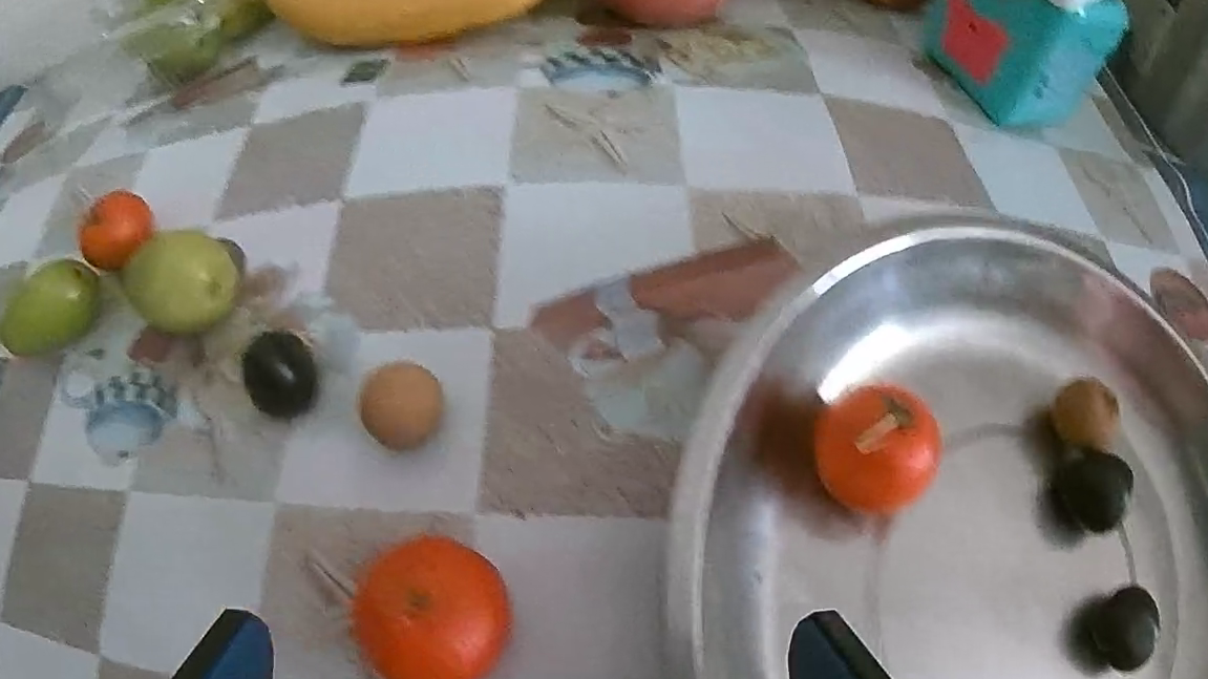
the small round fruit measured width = 2.6 centimeters
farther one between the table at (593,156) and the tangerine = the table
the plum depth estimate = 19.2 centimeters
